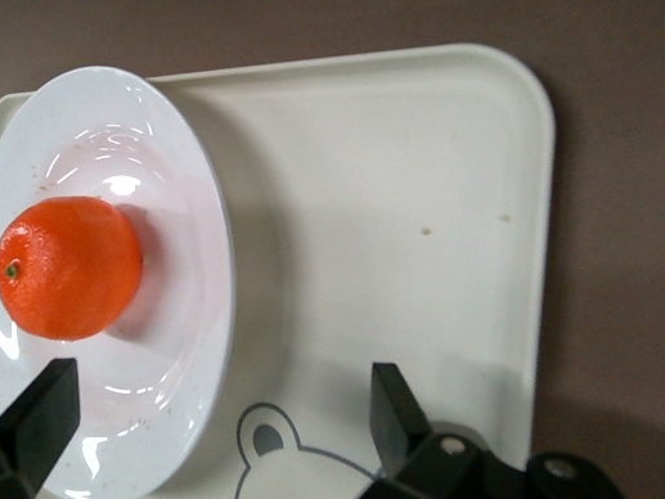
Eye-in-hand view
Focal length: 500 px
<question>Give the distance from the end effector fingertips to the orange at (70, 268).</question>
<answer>4.2 inches</answer>
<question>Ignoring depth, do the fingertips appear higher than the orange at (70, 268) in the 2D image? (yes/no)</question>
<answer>no</answer>
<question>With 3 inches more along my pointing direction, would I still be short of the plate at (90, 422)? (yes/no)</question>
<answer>yes</answer>
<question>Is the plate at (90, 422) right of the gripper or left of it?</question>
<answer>left</answer>
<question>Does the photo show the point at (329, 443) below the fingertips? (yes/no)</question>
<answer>yes</answer>
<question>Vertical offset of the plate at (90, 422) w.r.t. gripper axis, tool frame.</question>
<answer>down: 3.3 inches</answer>
